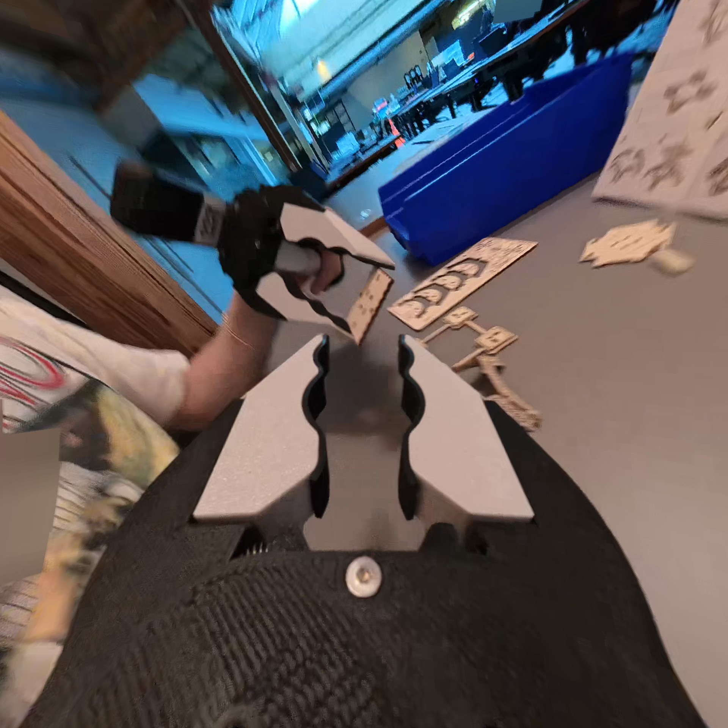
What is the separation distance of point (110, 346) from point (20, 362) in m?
0.102

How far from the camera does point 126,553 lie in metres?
0.056

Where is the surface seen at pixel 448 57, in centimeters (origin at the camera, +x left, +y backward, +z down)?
(-130.4, -469.8, -471.5)

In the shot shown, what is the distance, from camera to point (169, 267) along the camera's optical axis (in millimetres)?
3739

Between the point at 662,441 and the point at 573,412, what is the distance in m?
0.042

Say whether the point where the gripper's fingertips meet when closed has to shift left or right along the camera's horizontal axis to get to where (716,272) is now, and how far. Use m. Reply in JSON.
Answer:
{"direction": "right", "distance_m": 0.239}

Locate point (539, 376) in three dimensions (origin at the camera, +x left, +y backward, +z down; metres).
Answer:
(-0.127, -0.221, 0.009)

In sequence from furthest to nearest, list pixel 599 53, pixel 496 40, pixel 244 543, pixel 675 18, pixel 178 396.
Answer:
pixel 496 40, pixel 599 53, pixel 178 396, pixel 675 18, pixel 244 543

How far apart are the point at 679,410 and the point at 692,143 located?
0.253m

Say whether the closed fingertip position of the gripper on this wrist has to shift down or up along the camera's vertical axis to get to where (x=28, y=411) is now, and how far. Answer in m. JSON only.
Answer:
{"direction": "down", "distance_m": 0.058}

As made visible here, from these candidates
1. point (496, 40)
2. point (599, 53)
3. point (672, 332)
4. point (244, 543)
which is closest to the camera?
point (244, 543)

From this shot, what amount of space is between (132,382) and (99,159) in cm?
477.1

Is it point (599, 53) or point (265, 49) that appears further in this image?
point (265, 49)

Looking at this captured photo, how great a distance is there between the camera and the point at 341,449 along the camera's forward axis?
272mm

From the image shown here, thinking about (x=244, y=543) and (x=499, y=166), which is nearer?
(x=244, y=543)

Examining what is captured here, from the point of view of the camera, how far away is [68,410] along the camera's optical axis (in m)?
0.311

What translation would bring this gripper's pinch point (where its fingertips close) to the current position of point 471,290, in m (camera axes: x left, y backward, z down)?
(-0.120, -0.188, -0.068)

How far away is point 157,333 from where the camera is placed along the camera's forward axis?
2.617 ft

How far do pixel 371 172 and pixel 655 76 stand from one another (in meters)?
1.498

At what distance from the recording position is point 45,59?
10.541ft

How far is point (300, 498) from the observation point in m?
0.069

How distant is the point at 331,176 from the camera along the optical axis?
3.095 metres

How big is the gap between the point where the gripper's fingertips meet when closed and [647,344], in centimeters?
18.7

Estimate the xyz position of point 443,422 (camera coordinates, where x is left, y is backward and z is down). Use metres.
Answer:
(-0.022, -0.084, 0.016)

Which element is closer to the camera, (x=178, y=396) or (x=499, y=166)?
(x=499, y=166)

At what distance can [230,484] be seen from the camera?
68 millimetres

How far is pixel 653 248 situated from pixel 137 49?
5776mm
